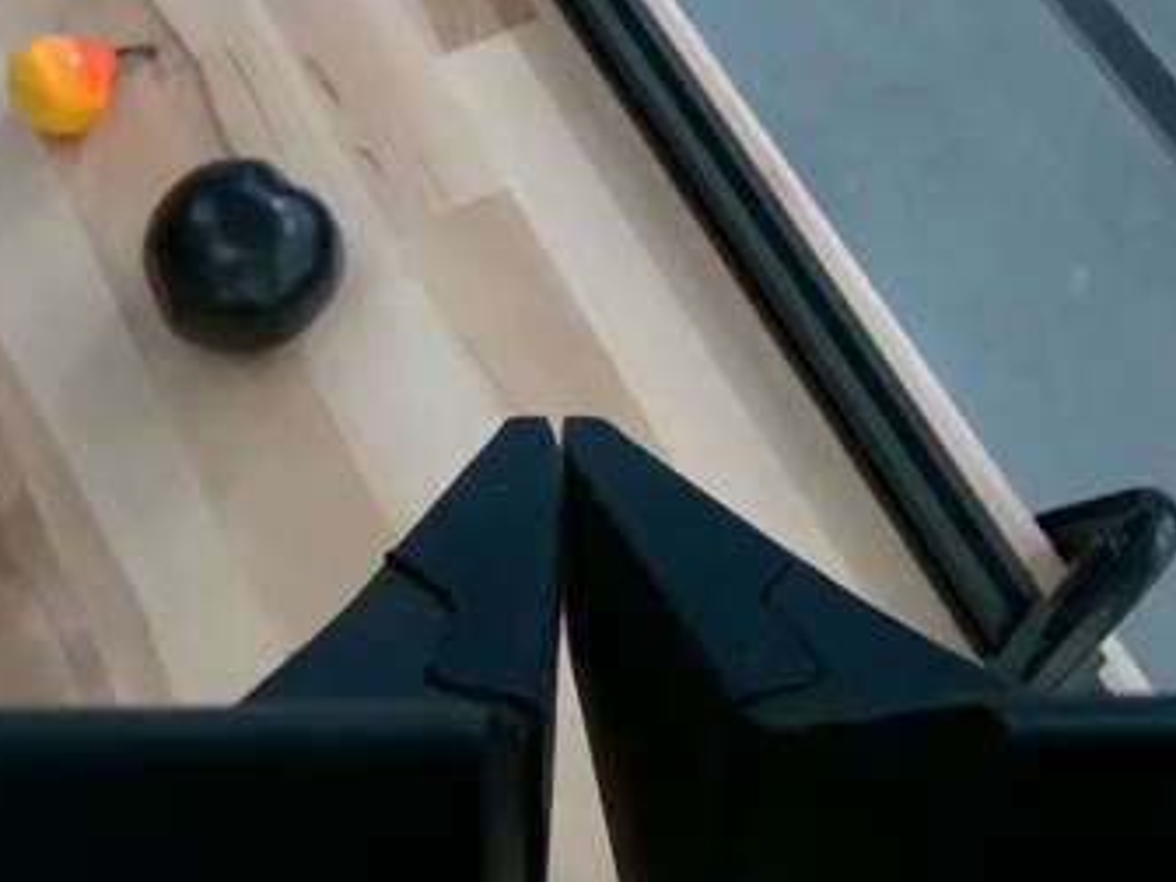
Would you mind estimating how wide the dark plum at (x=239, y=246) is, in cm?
About 5.7 cm.

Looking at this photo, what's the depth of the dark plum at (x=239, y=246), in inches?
About 12.7 in.

